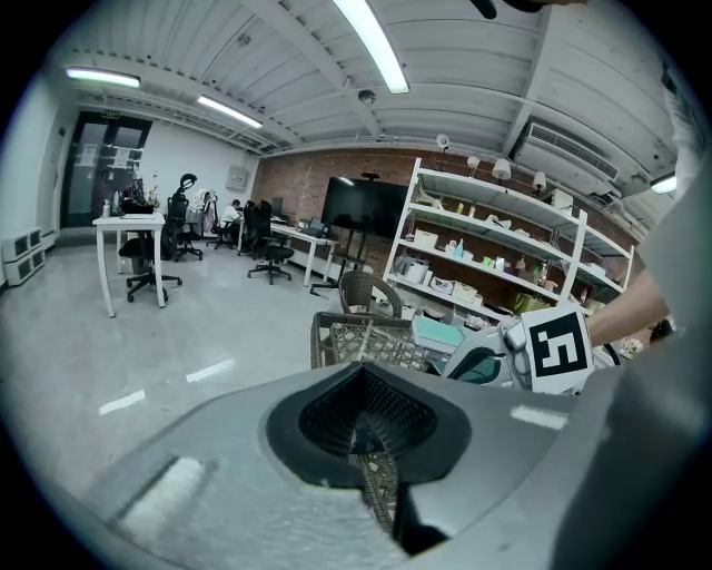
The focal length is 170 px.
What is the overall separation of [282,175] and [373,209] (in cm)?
284.5

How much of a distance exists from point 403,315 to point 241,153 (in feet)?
17.929

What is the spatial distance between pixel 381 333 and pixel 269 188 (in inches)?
179.31

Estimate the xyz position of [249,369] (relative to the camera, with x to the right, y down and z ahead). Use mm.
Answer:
(-700, 575, 917)

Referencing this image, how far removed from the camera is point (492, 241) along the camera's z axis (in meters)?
1.832

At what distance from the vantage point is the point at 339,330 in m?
0.501

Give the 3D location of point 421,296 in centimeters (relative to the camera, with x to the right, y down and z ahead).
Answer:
(91.5, 21.9, 230.1)

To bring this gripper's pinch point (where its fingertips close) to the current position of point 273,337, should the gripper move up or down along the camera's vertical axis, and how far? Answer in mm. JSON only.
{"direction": "down", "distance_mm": 420}

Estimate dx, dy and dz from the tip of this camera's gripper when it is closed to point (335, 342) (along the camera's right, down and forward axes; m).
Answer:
(-0.067, 0.114, 0.333)

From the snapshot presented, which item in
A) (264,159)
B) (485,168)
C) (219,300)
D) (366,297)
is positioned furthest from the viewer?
(264,159)

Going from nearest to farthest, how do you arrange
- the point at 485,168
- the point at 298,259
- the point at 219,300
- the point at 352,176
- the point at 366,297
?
the point at 366,297 < the point at 219,300 < the point at 485,168 < the point at 352,176 < the point at 298,259

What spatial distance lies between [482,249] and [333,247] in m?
2.230

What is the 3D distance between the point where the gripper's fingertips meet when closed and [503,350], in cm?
17.6

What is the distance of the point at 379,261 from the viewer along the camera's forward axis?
8.605 feet

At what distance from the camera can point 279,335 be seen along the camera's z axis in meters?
1.334

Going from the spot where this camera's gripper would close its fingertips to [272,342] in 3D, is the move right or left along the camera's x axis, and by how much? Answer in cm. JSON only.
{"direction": "left", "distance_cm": 69.2}

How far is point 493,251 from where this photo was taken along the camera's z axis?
184.4cm

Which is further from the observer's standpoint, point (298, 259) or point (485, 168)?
point (298, 259)

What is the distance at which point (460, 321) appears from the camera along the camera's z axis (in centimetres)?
148.9

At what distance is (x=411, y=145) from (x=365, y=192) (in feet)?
3.655

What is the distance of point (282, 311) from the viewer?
1.696 m

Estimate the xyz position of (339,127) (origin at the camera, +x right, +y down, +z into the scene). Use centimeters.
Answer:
(-31.2, -282.5, 243.1)

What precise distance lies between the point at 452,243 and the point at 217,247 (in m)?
4.372

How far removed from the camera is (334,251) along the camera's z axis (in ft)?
9.257

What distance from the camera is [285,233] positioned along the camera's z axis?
2541 millimetres

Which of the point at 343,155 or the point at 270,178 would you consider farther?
the point at 270,178

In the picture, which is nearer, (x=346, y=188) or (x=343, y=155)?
(x=346, y=188)
